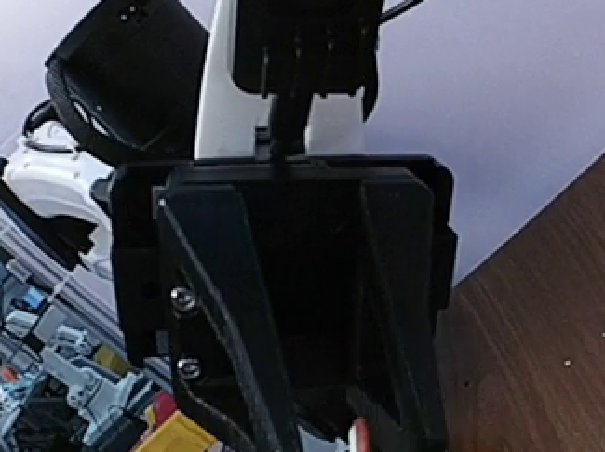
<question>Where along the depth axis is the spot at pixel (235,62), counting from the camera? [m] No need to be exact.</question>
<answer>0.15 metres</answer>
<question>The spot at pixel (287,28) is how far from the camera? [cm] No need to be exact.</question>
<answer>14 centimetres</answer>
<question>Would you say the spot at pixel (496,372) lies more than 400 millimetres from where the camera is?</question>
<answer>yes</answer>
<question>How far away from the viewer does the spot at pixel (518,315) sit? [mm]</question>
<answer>560 millimetres</answer>
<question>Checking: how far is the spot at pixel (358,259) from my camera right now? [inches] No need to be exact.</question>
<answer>6 inches</answer>
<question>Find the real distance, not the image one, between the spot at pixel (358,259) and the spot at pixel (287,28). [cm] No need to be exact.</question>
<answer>6 centimetres</answer>
